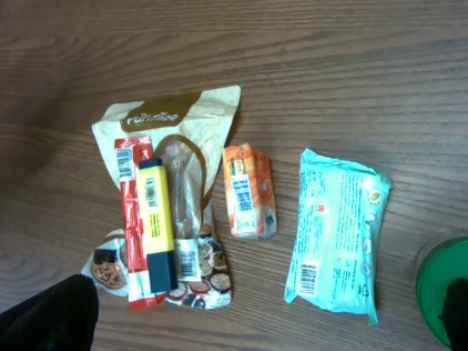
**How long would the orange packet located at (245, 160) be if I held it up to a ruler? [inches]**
2.9 inches.

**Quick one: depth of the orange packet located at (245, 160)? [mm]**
294 millimetres.

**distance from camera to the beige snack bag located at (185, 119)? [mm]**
334 millimetres.

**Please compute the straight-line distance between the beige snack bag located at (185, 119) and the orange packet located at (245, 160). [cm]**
8.0 centimetres.

